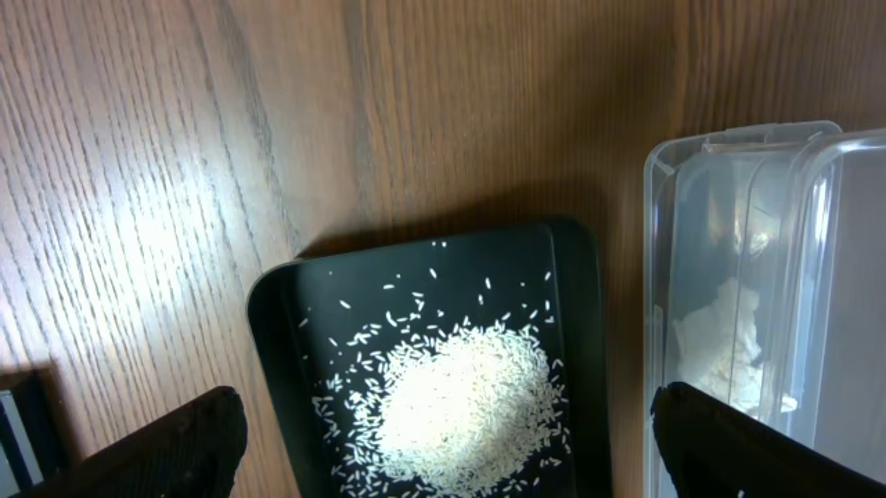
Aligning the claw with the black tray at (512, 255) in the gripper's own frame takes 4.1 cm right and 5.5 cm down.
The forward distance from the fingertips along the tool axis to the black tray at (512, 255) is 18.0 cm.
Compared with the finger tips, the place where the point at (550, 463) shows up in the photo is lower.
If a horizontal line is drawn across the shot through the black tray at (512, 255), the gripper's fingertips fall below it.
